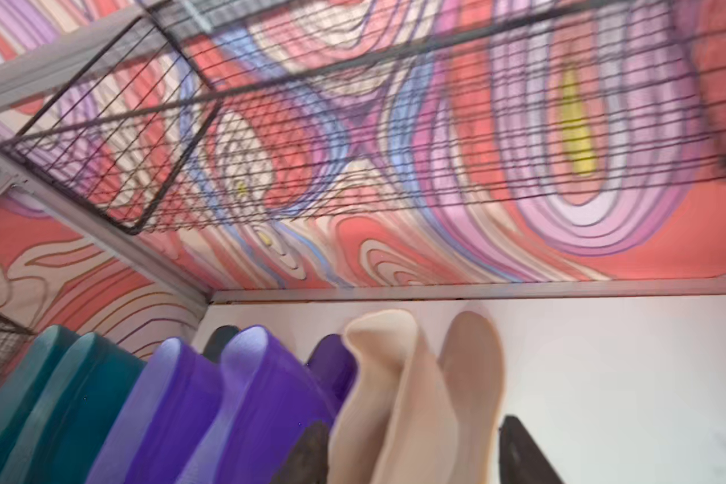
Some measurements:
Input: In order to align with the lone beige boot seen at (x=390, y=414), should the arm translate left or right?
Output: That's left.
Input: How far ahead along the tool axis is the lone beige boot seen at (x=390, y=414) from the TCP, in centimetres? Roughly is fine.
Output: Roughly 11 centimetres ahead of the tips.
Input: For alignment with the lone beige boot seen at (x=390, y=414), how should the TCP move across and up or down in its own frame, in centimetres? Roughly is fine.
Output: Go 2 centimetres left and 14 centimetres down.
